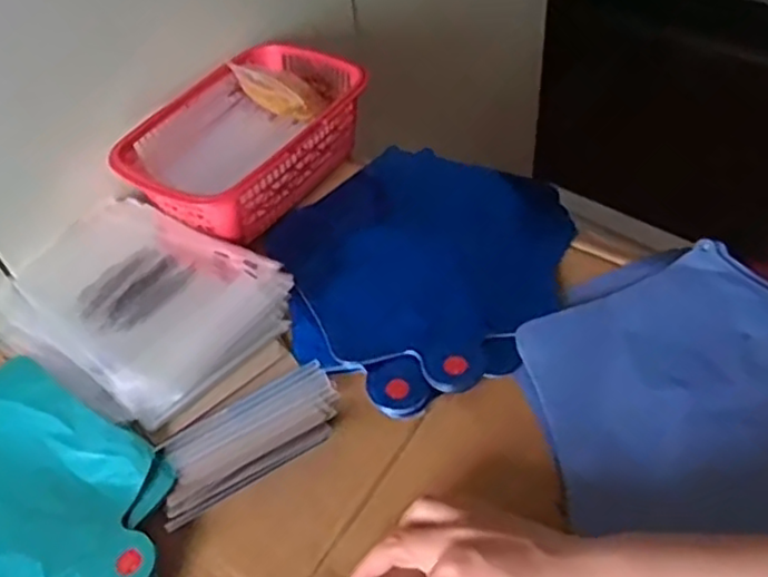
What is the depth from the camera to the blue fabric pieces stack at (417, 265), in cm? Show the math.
Edges: (260, 241), (572, 241)
Physical span across the line of sight ≈ 24.8 cm
Apparent span = 572 - 260 = 312 px
Focal length ≈ 740 px
Distance from the camera = focal length * physical span / apparent span = 740 * 24.8 / 312 = 58.8 cm
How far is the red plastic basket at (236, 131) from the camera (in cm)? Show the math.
Edges: (162, 210), (344, 58)
Physical span across the line of sight ≈ 20.8 cm
Apparent span = sqrt((344 - 162)^2 + (210 - 58)^2) = 237 px
Distance from the camera = focal length * physical span / apparent span = 740 * 20.8 / 237 = 64.9 cm
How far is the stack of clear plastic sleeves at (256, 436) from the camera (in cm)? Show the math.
Edges: (165, 501), (337, 396)
Physical span across the line of sight ≈ 13.0 cm
Apparent span = sqrt((337 - 165)^2 + (501 - 396)^2) = 202 px
Distance from the camera = focal length * physical span / apparent span = 740 * 13.0 / 202 = 47.6 cm
